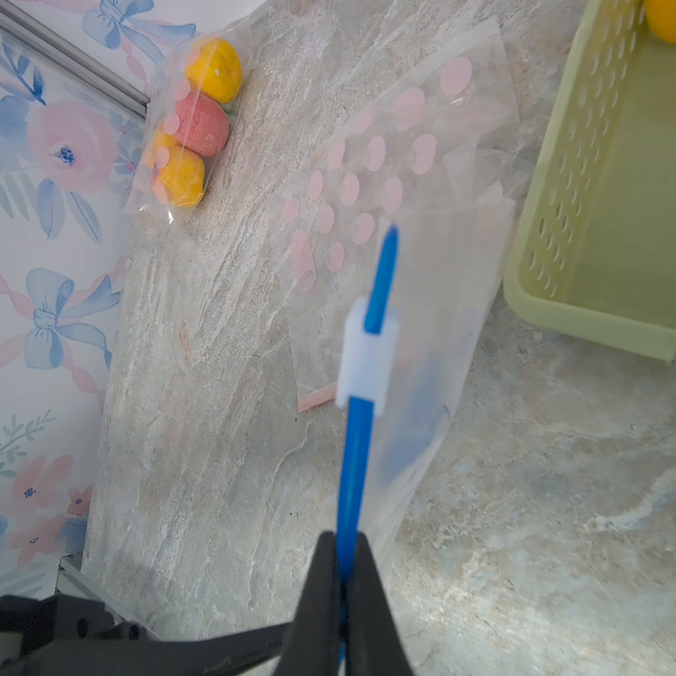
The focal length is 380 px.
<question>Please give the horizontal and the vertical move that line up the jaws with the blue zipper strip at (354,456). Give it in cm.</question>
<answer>Right by 0.1 centimetres, then up by 2.8 centimetres</answer>
